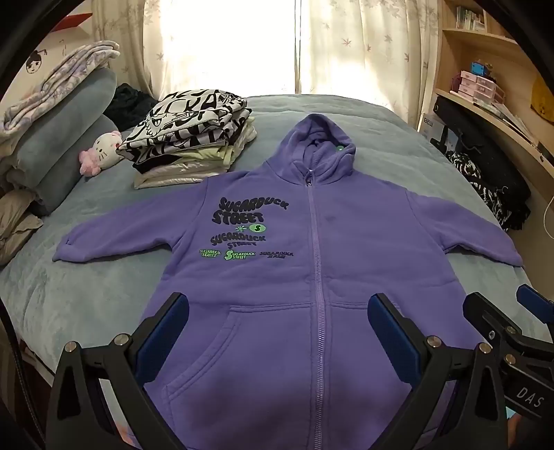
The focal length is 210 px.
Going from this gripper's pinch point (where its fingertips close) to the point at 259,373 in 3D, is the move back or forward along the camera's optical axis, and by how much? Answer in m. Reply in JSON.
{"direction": "forward", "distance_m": 0.061}

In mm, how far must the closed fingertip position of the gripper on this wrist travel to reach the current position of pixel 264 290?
156

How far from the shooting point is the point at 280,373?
19.0 cm

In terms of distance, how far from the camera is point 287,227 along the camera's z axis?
0.37 meters

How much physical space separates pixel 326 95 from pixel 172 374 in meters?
1.42

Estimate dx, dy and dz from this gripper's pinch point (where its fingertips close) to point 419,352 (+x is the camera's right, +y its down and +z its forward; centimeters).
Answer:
(5.3, 0.8, -7.4)

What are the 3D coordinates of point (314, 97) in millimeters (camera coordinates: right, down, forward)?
(231, -810, 1049)

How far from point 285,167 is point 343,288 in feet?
1.04

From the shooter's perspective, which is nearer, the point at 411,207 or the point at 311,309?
the point at 311,309

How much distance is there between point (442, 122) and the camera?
853 millimetres

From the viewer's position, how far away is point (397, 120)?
33.30 inches

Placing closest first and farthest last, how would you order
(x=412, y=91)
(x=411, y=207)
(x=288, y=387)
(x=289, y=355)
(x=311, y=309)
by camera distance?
(x=288, y=387) → (x=289, y=355) → (x=311, y=309) → (x=411, y=207) → (x=412, y=91)

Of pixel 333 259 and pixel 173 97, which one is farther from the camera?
pixel 173 97

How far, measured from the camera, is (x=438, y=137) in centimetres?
91.7

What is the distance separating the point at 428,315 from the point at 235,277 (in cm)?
29.0

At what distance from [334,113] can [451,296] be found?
88.5 cm

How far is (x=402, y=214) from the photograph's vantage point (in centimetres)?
38.4

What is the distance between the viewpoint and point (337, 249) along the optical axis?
13.05 inches

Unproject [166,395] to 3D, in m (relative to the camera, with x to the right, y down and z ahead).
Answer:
(-0.121, 0.178, 0.164)

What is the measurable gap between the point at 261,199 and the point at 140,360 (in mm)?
387

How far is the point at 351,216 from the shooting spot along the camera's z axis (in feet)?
1.26

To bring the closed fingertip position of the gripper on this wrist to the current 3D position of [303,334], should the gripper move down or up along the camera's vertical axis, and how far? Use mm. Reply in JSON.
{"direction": "down", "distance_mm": 80}

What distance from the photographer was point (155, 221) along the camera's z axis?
379mm

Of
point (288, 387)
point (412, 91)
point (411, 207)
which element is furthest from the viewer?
point (412, 91)

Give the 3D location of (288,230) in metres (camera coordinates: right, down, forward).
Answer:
(0.023, -0.008, 0.364)

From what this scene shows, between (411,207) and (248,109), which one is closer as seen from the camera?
(411,207)

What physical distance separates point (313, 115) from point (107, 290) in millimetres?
686
